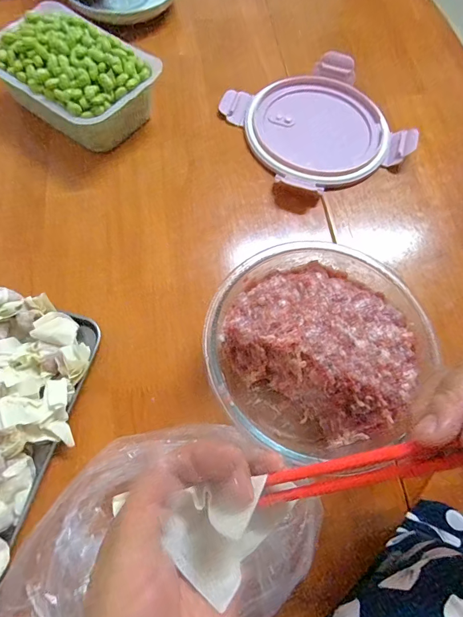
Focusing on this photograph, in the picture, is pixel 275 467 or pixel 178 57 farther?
pixel 178 57

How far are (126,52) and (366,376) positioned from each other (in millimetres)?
389

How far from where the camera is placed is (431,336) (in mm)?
272

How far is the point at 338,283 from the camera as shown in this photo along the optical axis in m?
0.298

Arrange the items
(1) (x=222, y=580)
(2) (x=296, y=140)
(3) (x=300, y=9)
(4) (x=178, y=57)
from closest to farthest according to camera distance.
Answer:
(1) (x=222, y=580) < (2) (x=296, y=140) < (4) (x=178, y=57) < (3) (x=300, y=9)

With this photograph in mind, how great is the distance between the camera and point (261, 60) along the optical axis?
486 mm

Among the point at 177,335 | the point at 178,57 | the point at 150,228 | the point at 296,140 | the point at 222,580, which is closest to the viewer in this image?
the point at 222,580

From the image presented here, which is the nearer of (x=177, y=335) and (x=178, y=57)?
(x=177, y=335)

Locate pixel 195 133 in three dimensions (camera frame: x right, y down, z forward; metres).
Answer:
(-0.041, -0.202, 0.427)

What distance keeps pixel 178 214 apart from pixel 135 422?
206 mm

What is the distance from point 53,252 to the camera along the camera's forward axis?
357 mm

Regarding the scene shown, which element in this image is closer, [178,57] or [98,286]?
[98,286]

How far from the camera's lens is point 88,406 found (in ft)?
0.963

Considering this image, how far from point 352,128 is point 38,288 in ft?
1.265

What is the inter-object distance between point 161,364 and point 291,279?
13.1 centimetres

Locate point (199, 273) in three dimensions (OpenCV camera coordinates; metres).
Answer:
(-0.031, -0.033, 0.351)

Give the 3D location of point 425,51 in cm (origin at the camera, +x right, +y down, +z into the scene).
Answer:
(26.5, -35.1, 50.4)

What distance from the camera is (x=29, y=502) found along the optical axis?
26.4 cm

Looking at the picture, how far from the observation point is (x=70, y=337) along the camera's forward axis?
12.00 inches

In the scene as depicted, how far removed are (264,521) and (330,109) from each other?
17.40 inches

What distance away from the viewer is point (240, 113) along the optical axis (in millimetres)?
434

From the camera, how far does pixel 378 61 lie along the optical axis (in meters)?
0.495

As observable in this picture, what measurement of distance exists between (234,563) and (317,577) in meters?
0.115
